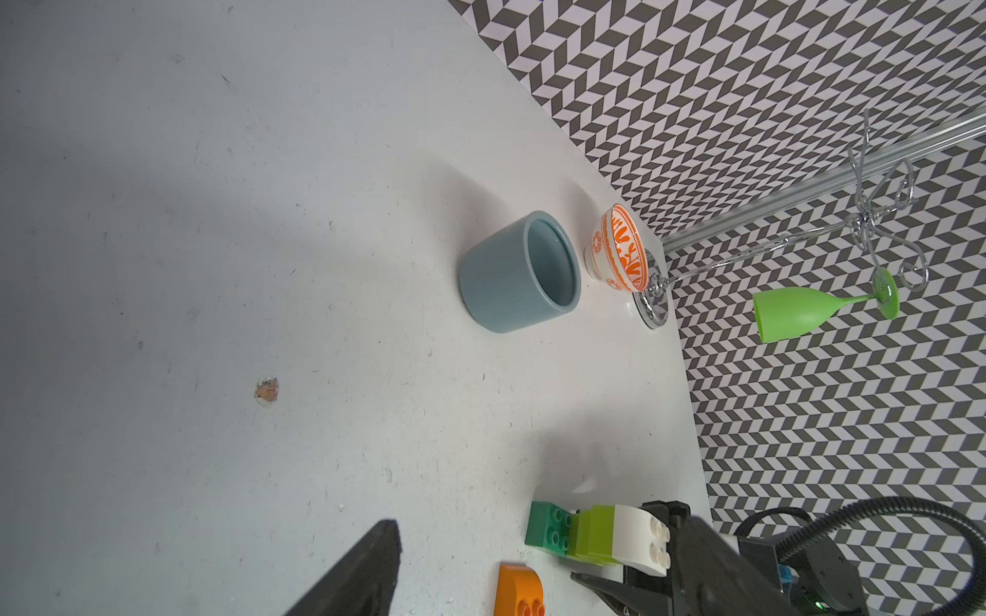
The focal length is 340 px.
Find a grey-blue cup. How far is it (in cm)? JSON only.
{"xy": [518, 270], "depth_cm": 24.5}
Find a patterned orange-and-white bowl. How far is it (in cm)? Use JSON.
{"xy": [614, 251], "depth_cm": 43.0}
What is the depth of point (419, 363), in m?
0.241
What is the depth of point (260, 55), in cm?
20.2
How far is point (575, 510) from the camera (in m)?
0.348
